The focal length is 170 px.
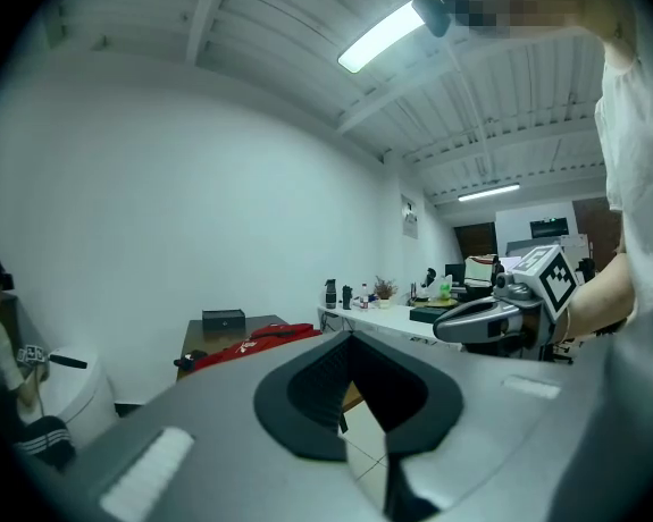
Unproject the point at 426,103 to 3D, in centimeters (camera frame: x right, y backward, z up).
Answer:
(107.3, -127.9, 175.5)

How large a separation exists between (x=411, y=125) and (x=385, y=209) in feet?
3.87

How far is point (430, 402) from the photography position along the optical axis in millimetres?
41

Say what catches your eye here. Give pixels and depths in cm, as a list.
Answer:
- backpack [250,344]: 51.6 cm

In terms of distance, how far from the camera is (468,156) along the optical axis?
5.706 ft

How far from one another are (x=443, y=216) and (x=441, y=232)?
418 mm

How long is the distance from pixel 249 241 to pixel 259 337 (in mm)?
794

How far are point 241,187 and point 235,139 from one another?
0.41 meters

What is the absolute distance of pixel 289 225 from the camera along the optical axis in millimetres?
1362

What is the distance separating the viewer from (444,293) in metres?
1.84

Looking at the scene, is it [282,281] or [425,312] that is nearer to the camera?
[425,312]

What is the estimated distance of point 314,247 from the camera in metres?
1.50

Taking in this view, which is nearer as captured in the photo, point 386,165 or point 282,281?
point 282,281

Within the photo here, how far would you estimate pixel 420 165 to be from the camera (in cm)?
233.7

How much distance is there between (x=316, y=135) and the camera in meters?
1.54

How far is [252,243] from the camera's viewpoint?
1186mm

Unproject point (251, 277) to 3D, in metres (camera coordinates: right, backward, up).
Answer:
(-0.531, -1.177, -0.119)
